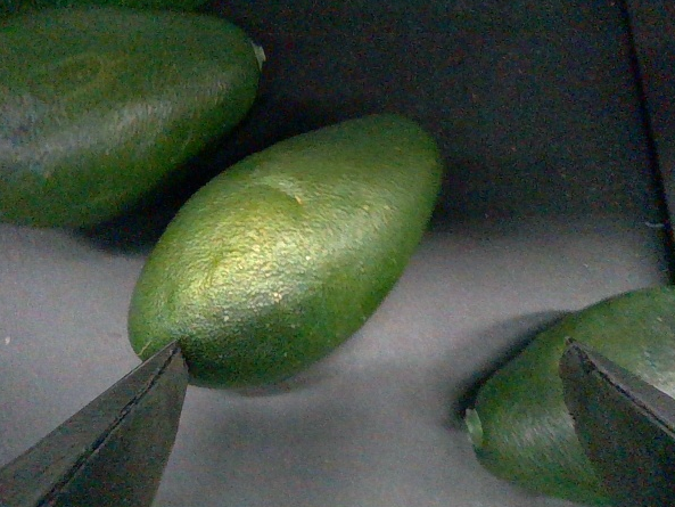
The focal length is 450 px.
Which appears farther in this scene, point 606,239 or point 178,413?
point 606,239

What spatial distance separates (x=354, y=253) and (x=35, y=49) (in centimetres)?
8.8

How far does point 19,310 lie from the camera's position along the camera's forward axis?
13.4 cm

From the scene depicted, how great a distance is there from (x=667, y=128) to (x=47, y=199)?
0.666ft

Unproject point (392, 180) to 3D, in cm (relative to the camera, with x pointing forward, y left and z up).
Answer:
(11.4, -1.4, 1.8)

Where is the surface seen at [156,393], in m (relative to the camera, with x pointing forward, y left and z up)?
(0.081, 0.033, -0.025)

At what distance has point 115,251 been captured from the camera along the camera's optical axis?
0.139 meters

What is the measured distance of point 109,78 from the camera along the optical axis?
0.347 ft

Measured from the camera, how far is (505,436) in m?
0.113

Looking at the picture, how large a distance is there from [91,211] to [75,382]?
0.176ft

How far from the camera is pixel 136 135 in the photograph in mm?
109

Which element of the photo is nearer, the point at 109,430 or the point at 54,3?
the point at 109,430

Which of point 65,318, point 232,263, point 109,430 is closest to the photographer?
point 109,430

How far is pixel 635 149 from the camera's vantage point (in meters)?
0.167

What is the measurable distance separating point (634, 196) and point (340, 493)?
0.469 feet

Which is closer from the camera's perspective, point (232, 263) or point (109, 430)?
point (109, 430)

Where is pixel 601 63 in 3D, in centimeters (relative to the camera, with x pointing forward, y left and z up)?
(17.3, -10.0, 7.2)

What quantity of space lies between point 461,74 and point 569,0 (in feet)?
0.187

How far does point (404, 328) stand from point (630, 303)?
0.062 metres

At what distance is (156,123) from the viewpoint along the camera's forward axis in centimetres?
11.2

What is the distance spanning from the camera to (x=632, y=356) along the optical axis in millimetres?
108

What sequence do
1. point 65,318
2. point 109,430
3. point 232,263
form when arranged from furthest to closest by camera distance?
point 65,318 → point 232,263 → point 109,430

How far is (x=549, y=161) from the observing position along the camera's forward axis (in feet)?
0.535
